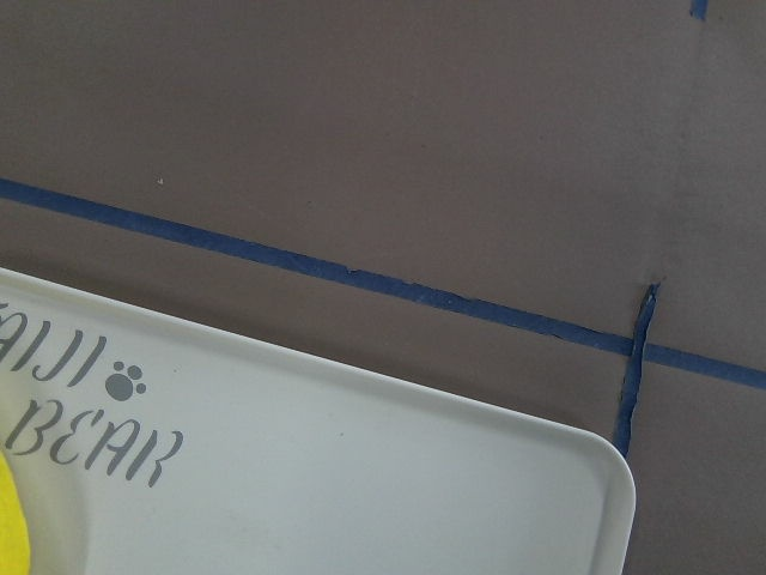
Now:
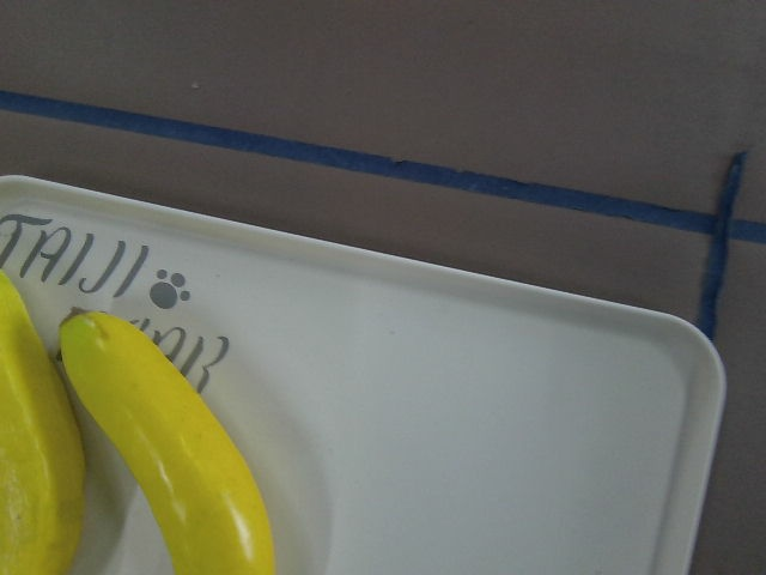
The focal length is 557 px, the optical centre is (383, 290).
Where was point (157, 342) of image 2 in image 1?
[110, 433]
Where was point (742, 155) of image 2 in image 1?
[656, 286]
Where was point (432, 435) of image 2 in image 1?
[370, 532]
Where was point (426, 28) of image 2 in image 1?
[388, 147]
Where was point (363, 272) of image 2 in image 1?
[314, 375]
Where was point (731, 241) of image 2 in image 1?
[645, 363]
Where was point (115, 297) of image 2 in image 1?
[69, 386]
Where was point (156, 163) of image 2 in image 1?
[118, 256]
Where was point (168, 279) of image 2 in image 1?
[124, 371]
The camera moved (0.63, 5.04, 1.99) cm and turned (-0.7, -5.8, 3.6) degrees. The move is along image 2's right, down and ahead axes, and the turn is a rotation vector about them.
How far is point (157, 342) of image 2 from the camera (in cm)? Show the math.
Same point in image 1: (110, 433)
Lens distortion: small
With the camera's turn undone = (110, 433) rotated by (0.7, 5.8, -3.6) degrees = (186, 434)
Shift in y = 434 − 342 = 92 px
Pixels from centre = 434 − 290 = 144 px
Depth = (focal length × move down − pixels from centre × move ahead) / shift = (557 × 5.04 − 144 × 1.99) / 92 = (2807.28 − 286.56) / 92 = 2520.72 / 92 = 27.4 cm
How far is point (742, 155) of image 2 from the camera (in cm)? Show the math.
Same point in image 1: (656, 286)
Lens distortion: small
With the camera's turn undone = (656, 286) rotated by (0.7, 5.8, -3.6) degrees = (729, 259)
Shift in y = 259 − 155 = 104 px
Pixels from centre = 259 − 290 = -31 px
Depth = (focal length × move down − pixels from centre × move ahead) / shift = (557 × 5.04 − (-31) × 1.99) / 104 = (2807.28 − (-61.69)) / 104 = 2868.97 / 104 = 27.6 cm
